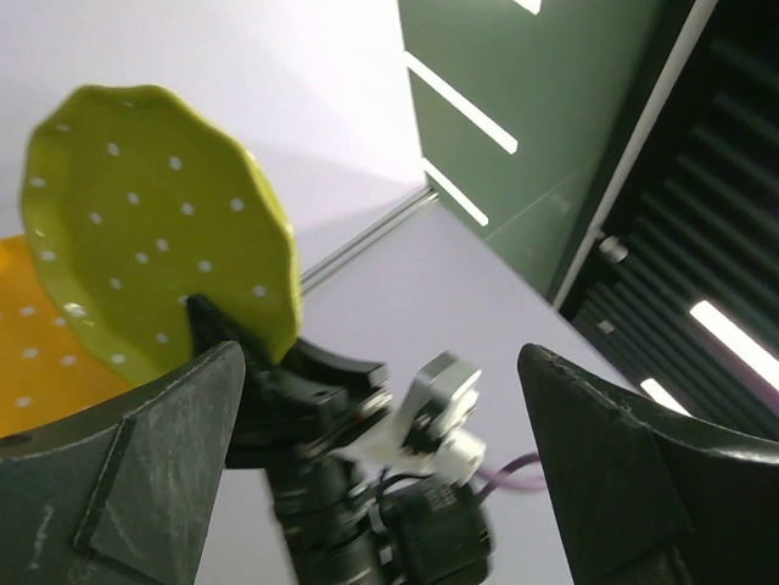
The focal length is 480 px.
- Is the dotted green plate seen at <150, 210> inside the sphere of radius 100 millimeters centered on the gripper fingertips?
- nope
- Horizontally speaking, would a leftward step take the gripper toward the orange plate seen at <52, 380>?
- yep
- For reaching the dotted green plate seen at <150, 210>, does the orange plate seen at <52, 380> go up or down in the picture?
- up
